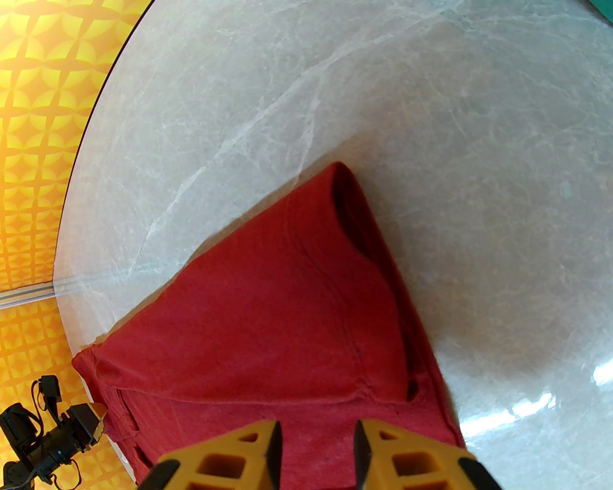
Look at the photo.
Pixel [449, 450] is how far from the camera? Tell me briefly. Pixel [449, 450] sits 6 centimeters from the camera.
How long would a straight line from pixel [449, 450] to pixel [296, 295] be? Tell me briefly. As the crow flies, pixel [449, 450] to pixel [296, 295] is 8 centimeters.
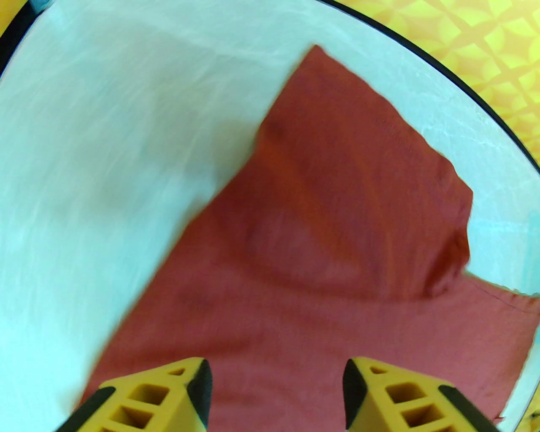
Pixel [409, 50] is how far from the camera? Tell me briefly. Pixel [409, 50] sits 21 centimeters from the camera.
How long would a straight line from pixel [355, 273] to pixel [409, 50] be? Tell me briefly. As the crow flies, pixel [355, 273] to pixel [409, 50] is 22 centimeters.
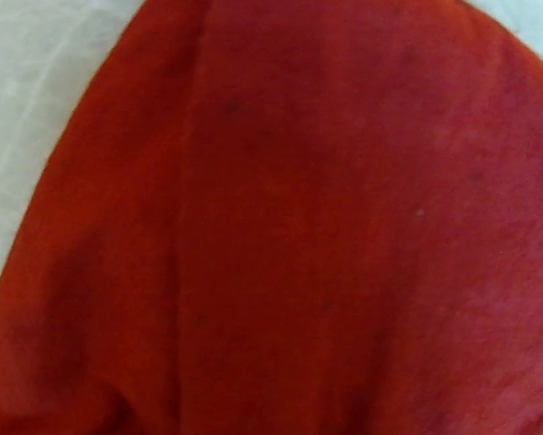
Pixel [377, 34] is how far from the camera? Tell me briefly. Pixel [377, 34] sits 8 centimeters from the camera.
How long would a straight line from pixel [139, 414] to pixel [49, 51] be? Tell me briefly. As the crow flies, pixel [139, 414] to pixel [49, 51] is 7 centimeters.
